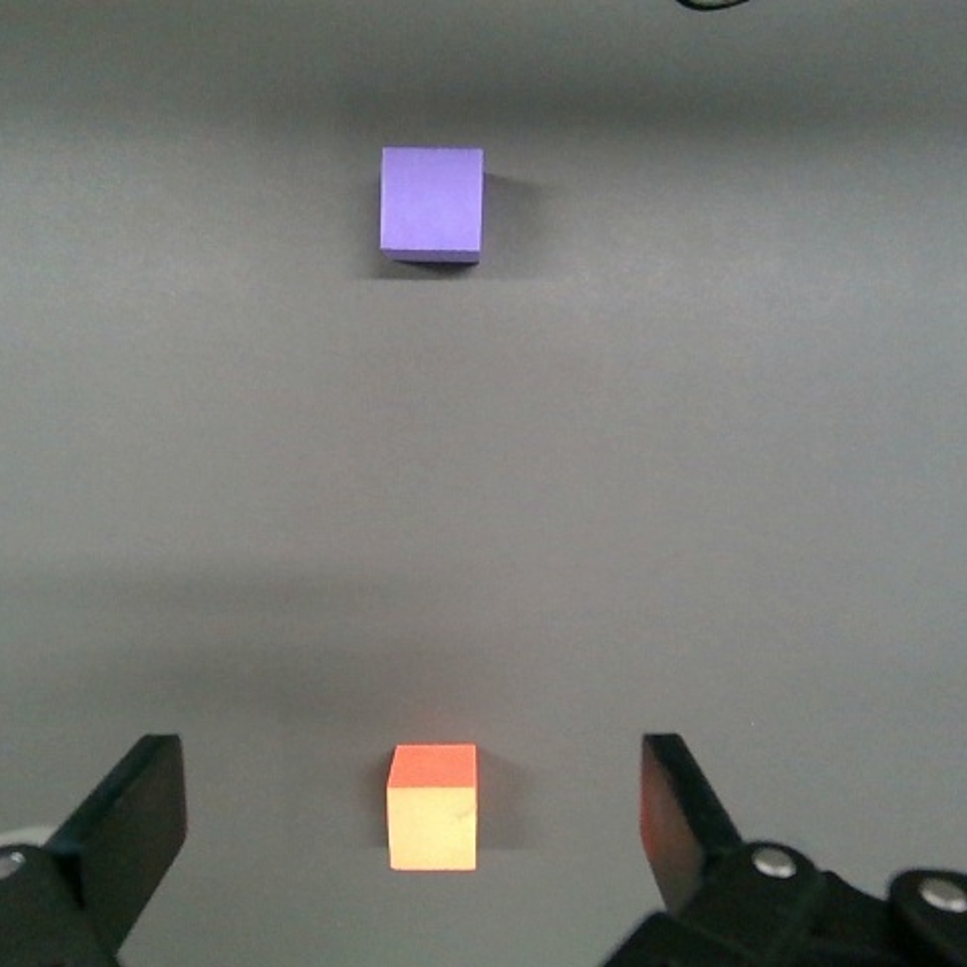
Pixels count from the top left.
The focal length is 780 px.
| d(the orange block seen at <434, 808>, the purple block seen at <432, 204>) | 16 inches |
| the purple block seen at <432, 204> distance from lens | 19 inches |
